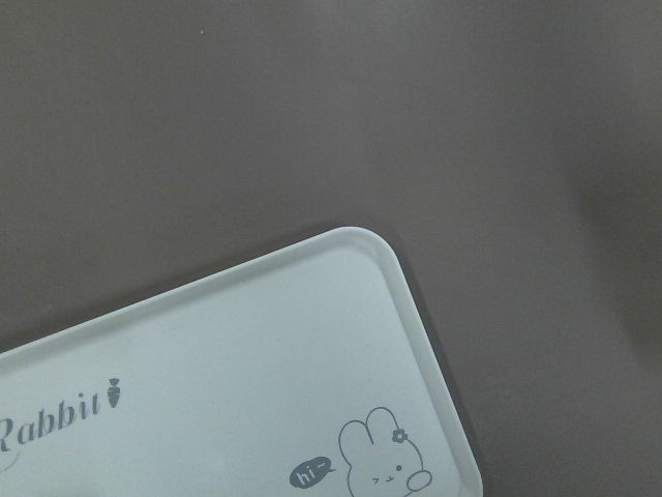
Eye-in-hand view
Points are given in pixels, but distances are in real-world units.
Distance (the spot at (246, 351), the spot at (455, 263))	0.159 meters.
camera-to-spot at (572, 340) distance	0.362 meters.
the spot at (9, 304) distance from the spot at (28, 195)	0.066 meters.
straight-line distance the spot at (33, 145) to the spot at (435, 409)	0.310 meters.
